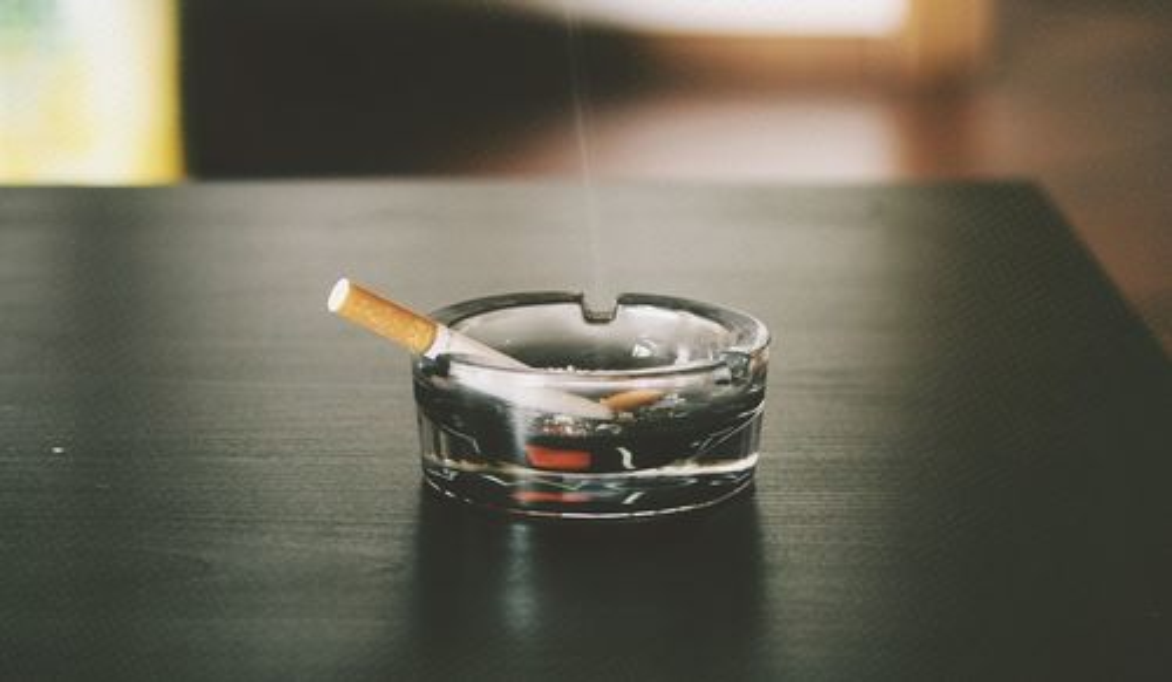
larger of pair the orange cigarette filter at x=383, y=317 and the ashtray rim ... the ashtray rim
object length the cigarette at x=451, y=343 ... 3 inches
the glass ashtray length estimate ... 3 inches
